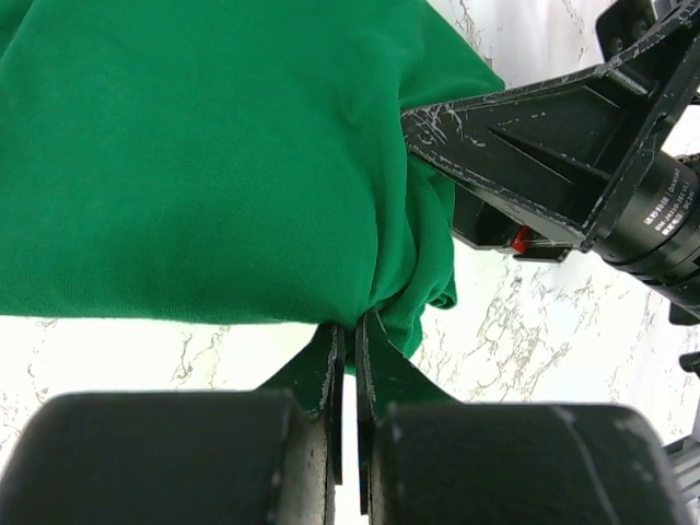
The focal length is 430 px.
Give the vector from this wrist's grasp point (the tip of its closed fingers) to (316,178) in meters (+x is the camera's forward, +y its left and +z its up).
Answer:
(0.004, 0.012, 0.049)

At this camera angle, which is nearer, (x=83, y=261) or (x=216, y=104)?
(x=83, y=261)

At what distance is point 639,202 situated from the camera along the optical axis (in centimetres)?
18.6

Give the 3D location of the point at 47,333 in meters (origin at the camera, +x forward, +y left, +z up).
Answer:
(0.192, 0.140, -0.031)

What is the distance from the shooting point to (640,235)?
0.194 metres

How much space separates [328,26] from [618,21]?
0.165 metres

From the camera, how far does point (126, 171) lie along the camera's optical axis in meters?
0.146

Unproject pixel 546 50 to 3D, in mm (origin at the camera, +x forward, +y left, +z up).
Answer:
(301, -135, 151)

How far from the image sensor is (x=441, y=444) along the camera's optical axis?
1.24 inches

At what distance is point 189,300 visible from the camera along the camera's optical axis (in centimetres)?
14.5

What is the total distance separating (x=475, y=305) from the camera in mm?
315

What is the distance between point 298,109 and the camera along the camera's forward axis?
164 millimetres

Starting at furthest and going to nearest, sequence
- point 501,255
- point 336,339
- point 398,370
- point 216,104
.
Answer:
point 501,255, point 216,104, point 336,339, point 398,370

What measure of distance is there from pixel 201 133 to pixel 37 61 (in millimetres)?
58

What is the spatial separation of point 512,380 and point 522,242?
0.174 m

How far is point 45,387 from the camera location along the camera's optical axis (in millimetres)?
196

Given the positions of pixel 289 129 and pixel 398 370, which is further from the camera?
pixel 289 129

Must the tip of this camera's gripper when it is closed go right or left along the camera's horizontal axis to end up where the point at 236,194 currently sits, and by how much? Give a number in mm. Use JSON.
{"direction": "left", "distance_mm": 39}

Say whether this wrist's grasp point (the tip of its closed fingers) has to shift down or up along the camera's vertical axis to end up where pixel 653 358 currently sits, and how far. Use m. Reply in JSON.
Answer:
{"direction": "down", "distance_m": 0.083}

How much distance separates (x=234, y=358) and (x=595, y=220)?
18.7 cm

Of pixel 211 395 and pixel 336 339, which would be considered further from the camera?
pixel 336 339

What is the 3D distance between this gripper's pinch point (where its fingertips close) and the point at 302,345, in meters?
0.113

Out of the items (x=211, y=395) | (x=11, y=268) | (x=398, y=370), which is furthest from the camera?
(x=11, y=268)

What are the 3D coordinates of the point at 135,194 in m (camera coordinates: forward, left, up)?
(0.144, 0.075, 0.024)

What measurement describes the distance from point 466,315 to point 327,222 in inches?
7.73

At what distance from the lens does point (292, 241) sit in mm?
142

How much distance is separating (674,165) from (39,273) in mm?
254
